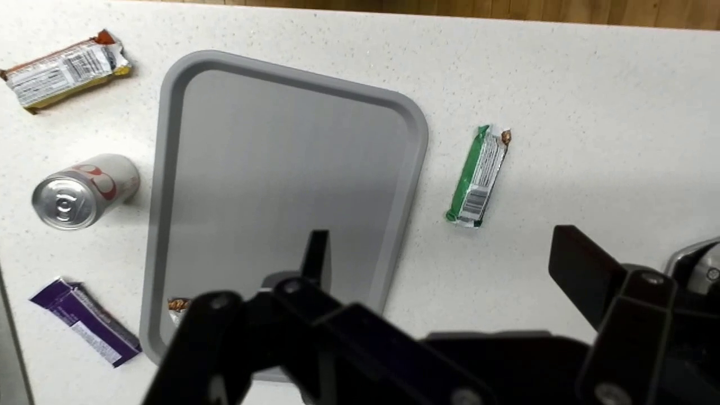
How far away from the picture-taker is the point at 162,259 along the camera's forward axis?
1.656ft

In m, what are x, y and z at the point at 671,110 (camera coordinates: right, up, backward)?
(0.407, 0.115, -0.543)

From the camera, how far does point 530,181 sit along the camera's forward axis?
1.796 feet

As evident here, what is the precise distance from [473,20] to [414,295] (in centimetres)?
36.1

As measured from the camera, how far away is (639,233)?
1.945 feet

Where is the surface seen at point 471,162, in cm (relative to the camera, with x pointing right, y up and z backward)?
(13.4, 4.4, -51.1)

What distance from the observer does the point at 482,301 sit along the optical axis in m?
0.594

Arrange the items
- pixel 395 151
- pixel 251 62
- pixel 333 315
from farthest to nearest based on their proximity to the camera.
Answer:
1. pixel 395 151
2. pixel 251 62
3. pixel 333 315

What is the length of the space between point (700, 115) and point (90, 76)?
0.740 metres

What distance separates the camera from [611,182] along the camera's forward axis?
1.846 feet

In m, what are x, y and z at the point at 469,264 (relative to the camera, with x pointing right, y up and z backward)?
(0.147, -0.093, -0.573)

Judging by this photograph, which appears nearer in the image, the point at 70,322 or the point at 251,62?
the point at 251,62

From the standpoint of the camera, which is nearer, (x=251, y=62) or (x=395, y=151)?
(x=251, y=62)

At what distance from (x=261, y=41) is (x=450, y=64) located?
22.0cm

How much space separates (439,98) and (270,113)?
203 millimetres

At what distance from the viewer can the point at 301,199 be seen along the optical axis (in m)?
0.512

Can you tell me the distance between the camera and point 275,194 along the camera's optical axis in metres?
0.506

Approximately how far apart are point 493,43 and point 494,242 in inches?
10.21

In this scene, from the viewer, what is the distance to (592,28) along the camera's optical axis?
19.60 inches

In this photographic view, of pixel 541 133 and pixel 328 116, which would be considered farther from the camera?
pixel 541 133

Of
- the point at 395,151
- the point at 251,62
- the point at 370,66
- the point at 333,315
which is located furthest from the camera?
the point at 395,151

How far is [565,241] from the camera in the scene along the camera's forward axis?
14.9 cm

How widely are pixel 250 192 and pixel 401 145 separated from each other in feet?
0.637
